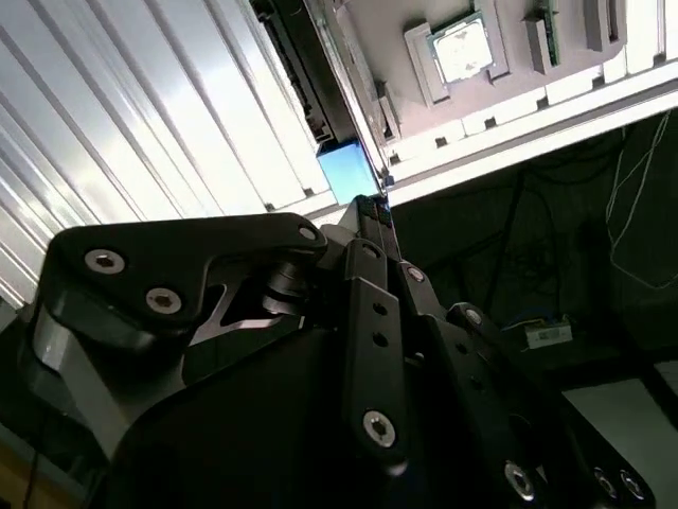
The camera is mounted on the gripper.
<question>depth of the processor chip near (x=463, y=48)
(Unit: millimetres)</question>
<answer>281 mm</answer>
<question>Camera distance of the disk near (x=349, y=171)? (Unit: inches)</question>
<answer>7.4 in</answer>
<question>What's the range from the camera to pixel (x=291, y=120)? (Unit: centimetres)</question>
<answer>33.7 cm</answer>
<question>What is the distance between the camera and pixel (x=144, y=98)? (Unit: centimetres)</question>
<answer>33.3 cm</answer>
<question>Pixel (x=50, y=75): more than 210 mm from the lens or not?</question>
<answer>yes</answer>
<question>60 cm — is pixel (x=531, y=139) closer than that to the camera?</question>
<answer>yes</answer>
